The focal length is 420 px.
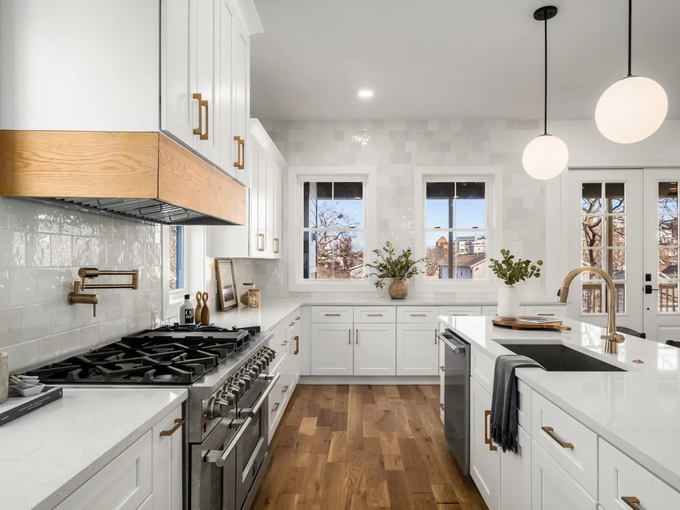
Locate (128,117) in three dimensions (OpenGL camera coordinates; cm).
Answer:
(-66, 43, -132)

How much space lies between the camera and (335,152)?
4696mm

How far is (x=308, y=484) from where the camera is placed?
2.37 metres

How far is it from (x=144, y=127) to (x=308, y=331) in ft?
10.4

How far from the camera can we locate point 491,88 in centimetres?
377

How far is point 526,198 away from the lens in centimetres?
460

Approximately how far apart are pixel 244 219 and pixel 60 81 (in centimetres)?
123

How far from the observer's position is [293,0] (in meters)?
2.51

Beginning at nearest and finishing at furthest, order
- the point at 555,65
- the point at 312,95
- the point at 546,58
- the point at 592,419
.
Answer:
the point at 592,419
the point at 546,58
the point at 555,65
the point at 312,95

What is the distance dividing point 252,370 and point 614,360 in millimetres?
1503

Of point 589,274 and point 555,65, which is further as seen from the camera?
point 589,274

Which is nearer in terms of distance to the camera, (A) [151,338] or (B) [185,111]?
(B) [185,111]

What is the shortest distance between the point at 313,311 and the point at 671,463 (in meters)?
3.60

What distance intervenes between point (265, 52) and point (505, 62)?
1.88 meters

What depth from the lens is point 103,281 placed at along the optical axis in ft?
6.25

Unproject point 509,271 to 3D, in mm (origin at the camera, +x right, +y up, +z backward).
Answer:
(1061, -102, -2562)

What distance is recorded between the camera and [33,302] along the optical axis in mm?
1492

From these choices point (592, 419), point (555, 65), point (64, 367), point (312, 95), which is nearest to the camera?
point (592, 419)

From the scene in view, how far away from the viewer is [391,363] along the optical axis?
4.23m

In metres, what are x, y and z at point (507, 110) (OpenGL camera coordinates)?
(1.77, 1.52, -4.31)

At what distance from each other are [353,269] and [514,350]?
110 inches

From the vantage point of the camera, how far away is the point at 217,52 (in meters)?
1.87

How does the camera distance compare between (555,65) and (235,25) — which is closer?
(235,25)
